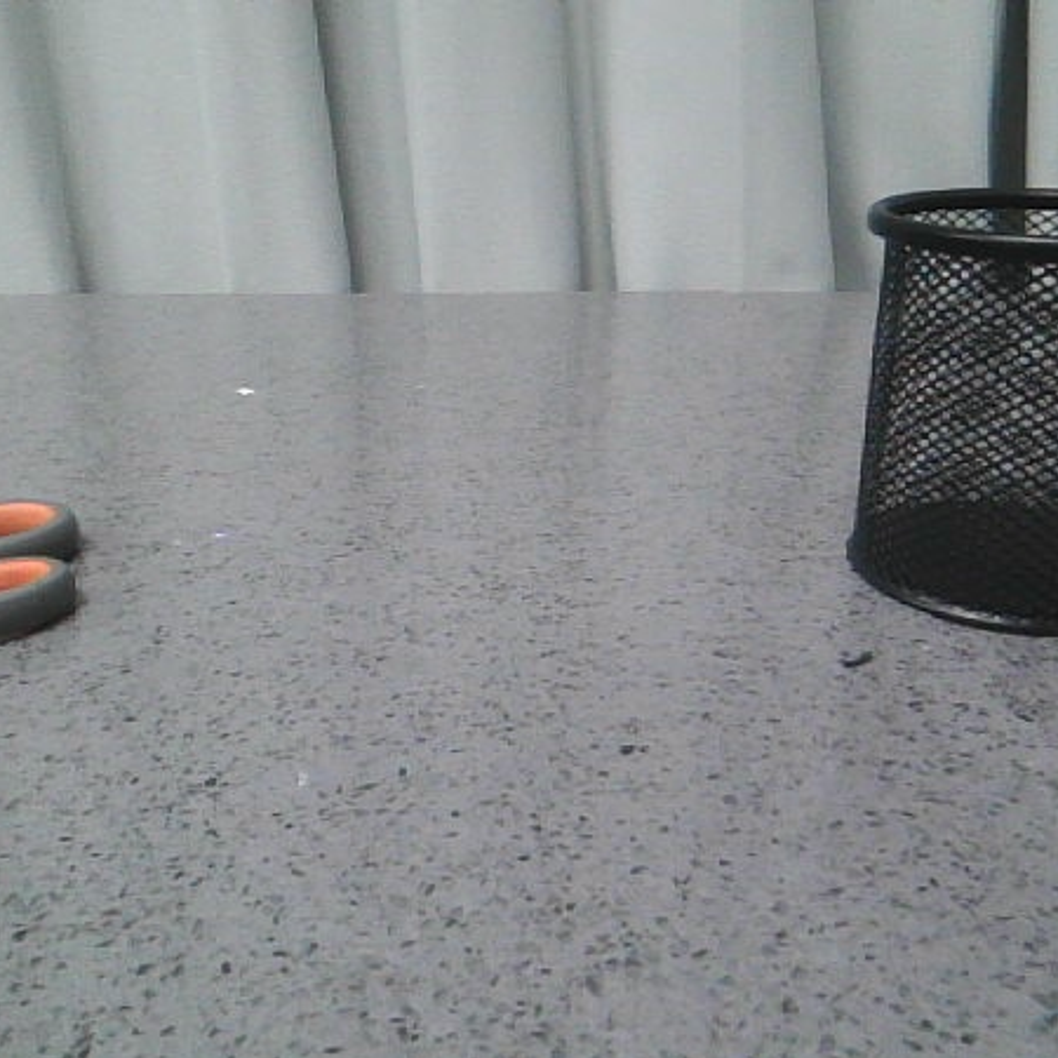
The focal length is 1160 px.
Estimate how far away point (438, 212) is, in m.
0.656
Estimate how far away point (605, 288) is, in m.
0.728
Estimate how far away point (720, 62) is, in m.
0.622
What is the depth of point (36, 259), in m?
0.665
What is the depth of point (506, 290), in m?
0.675
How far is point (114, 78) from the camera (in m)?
0.675
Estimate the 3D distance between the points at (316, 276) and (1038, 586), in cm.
49.9
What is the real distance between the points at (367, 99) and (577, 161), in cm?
12.8
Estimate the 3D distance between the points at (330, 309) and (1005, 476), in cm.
48.8
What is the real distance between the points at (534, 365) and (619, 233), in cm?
9.1
